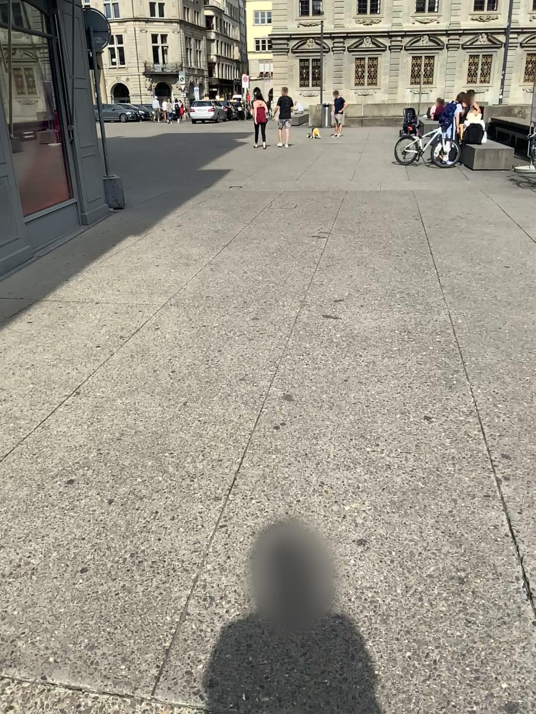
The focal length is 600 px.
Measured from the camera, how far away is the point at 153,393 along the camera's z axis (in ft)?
11.4

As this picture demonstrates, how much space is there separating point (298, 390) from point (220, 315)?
140 cm

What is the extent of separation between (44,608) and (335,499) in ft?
3.87

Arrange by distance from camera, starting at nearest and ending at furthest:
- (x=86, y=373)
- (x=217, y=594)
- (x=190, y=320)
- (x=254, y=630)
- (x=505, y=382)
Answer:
(x=254, y=630) → (x=217, y=594) → (x=505, y=382) → (x=86, y=373) → (x=190, y=320)

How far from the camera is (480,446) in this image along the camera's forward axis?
9.34 feet

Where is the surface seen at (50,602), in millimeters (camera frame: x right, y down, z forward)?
(-737, 863, 2025)

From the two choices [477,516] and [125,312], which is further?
[125,312]

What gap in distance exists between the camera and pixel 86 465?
279 centimetres

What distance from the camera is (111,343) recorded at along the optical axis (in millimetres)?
4215

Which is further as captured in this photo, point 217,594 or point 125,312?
point 125,312

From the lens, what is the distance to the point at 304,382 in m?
3.56

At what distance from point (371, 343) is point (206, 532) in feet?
6.98

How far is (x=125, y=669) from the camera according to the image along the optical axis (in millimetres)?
1783

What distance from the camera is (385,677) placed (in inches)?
68.3

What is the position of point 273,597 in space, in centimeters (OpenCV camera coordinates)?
(2, 84, 202)

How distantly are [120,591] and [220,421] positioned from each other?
1.21 metres

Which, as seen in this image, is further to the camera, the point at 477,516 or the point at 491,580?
the point at 477,516

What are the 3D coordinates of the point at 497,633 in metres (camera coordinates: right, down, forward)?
(0.72, 0.89, 1.87)

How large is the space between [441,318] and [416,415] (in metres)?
1.61

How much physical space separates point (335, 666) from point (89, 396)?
7.28ft

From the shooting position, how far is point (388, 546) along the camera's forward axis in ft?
7.34

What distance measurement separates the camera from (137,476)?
269cm

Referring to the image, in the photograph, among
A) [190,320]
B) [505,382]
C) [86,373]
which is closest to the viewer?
[505,382]
